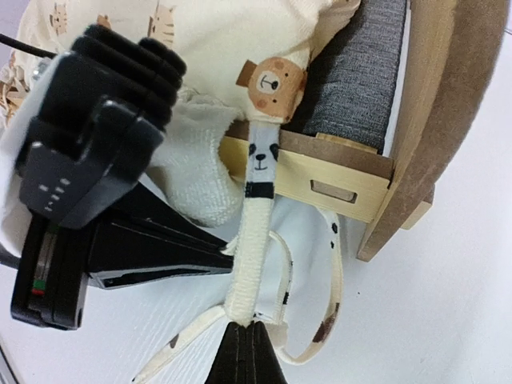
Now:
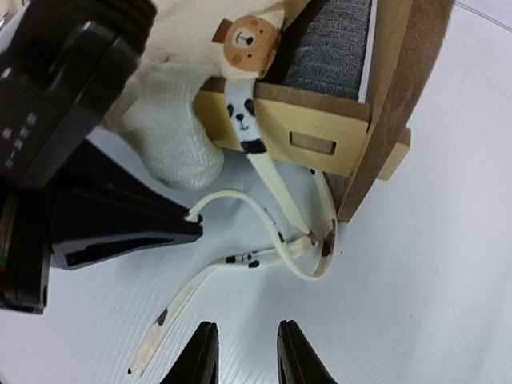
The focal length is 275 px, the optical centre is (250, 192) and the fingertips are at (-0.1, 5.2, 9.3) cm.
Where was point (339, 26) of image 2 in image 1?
[369, 59]
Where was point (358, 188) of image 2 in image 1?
[379, 234]
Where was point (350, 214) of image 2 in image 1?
[371, 255]
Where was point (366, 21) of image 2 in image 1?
[397, 53]
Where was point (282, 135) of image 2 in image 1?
[303, 181]
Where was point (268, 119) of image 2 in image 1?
[290, 165]
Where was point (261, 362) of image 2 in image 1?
out of view
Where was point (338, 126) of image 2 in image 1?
[358, 180]
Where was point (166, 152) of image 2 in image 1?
[190, 192]
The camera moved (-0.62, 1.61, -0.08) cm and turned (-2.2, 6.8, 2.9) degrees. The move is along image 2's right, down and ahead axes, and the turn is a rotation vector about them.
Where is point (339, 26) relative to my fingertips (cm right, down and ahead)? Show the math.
Same point in image 1: (369, 59)
Lens distortion: too large to triangulate
Estimated depth ≈ 13.9 cm
Right of the camera ≈ 5.4 cm
Down from the camera ≈ -10.0 cm
From the fingertips = (right, down, depth) - fingertips = (5.4, -10.0, 13.9) - (-0.1, 5.2, 9.3) = (5.5, -15.2, 4.6) cm
Between the fingers? no
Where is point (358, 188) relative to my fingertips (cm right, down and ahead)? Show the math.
Same point in image 1: (379, 234)
Lens distortion: too large to triangulate
Estimated depth ≈ 12.3 cm
Right of the camera ≈ 5.1 cm
Down from the camera ≈ -0.2 cm
From the fingertips = (right, down, depth) - fingertips = (5.1, -0.2, 12.3) - (-0.1, 5.2, 9.3) = (5.2, -5.4, 3.0) cm
Between the fingers? no
